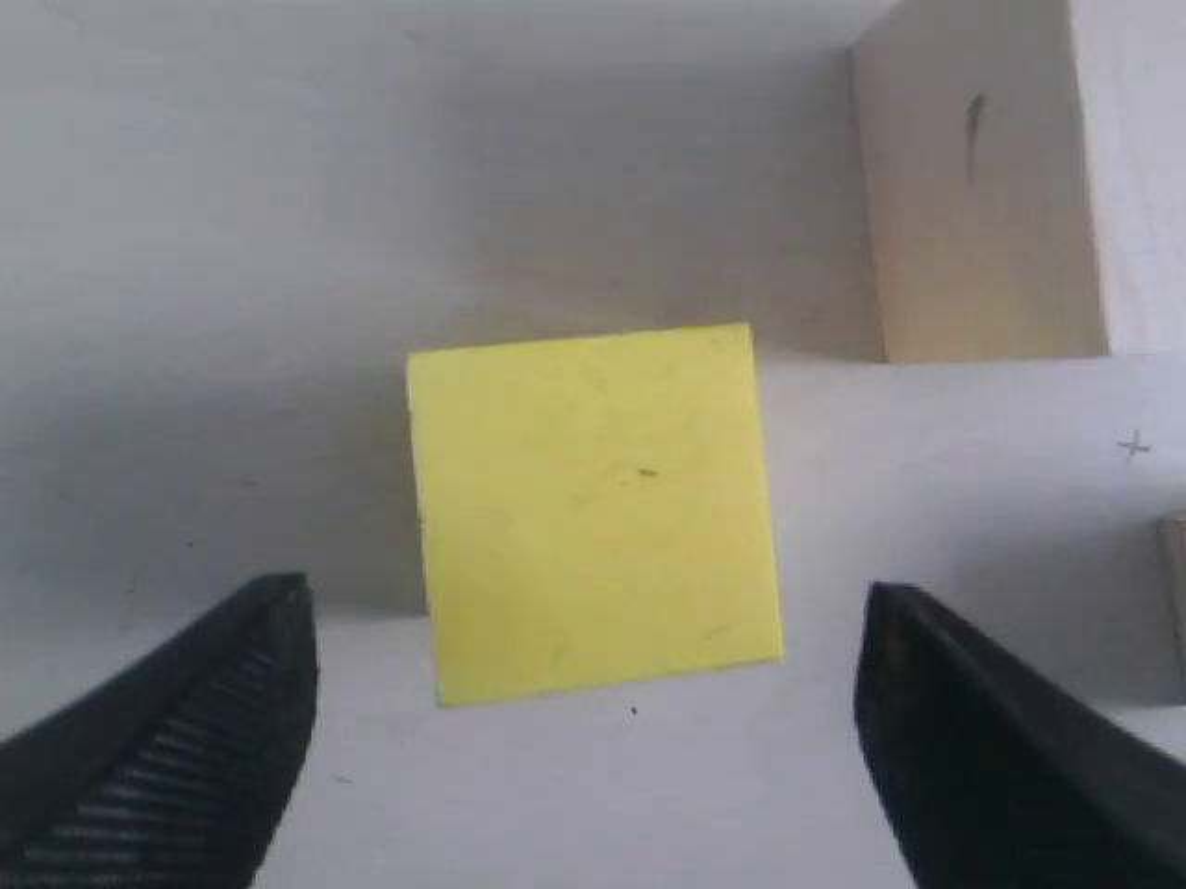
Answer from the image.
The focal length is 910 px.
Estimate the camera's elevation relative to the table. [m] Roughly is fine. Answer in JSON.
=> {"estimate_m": 0.21}
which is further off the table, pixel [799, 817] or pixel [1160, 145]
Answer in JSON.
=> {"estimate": "pixel [1160, 145]"}
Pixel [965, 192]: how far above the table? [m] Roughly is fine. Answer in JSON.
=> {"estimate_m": 0.04}
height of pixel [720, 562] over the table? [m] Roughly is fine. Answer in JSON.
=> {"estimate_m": 0.06}
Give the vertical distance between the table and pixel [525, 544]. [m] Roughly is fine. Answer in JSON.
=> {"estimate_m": 0.06}
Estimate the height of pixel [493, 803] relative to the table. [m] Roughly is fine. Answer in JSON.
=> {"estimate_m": 0.00}
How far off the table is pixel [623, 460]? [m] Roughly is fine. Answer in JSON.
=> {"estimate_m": 0.06}
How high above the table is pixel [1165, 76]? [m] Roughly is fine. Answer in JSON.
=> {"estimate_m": 0.08}
